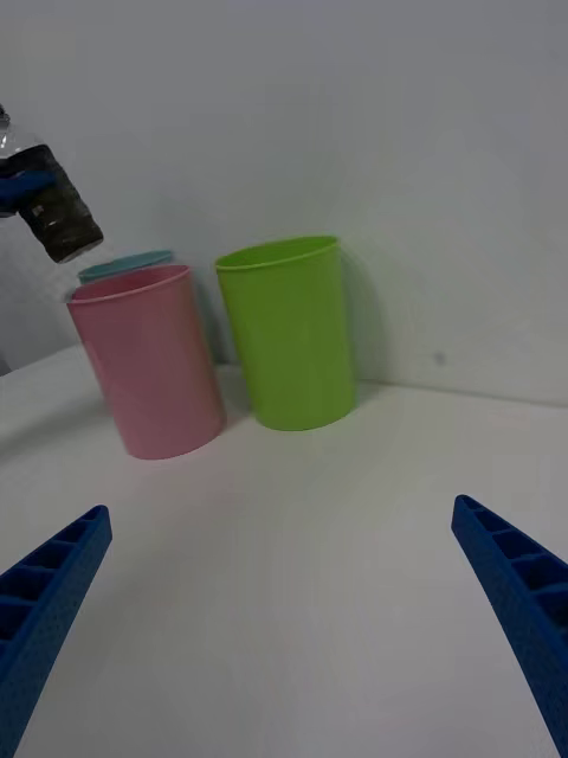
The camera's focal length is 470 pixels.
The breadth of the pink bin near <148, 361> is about six inches.
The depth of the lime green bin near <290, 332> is twenty-one inches.
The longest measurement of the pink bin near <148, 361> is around eleven inches.
